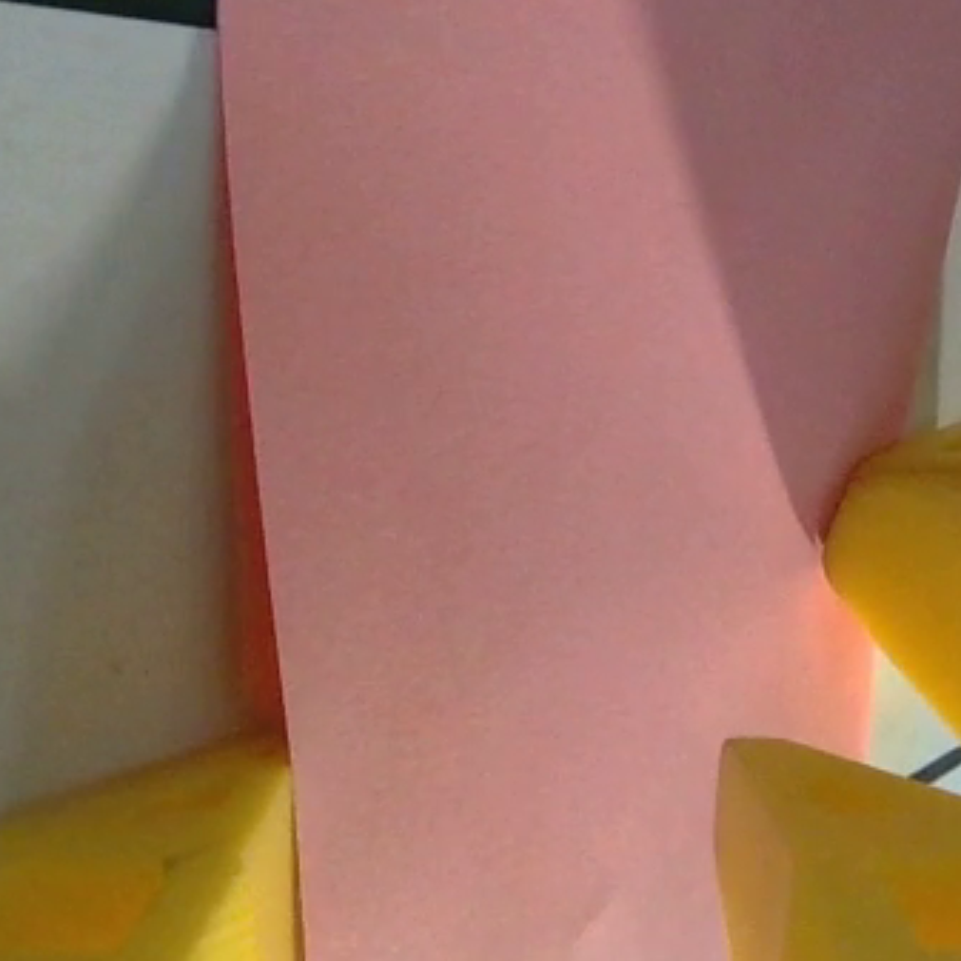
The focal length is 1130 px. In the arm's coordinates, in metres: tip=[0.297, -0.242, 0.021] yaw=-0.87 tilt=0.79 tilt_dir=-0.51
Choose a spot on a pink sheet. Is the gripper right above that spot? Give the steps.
Pink sheet: at (563, 260)
Spot straight below the gripper: (421, 734)
Gap right in the picture ≈ 0.017 m
Gap up in the picture ≈ 0.042 m
Picture right, in the arm's axes = (cos(yaw), sin(yaw)) = (cos(-0.87), sin(-0.87)) = (0.645, -0.764)
Picture up, in the arm's axes = (-sin(yaw), cos(yaw)) = (0.764, 0.645)
Move = gap right × picture right + gap up × picture up = 0.017 × (0.645, -0.764) + 0.042 × (0.764, 0.645) = (0.043, 0.014) m
Goal = tip + move = (0.297, -0.242) + (0.043, 0.014) = (0.340, -0.228) m
Length of the move = √(0.043² + 0.014²) = 0.045 m
Lined up (within 0.02 m)? 0.045 ≥ 0.02, so no
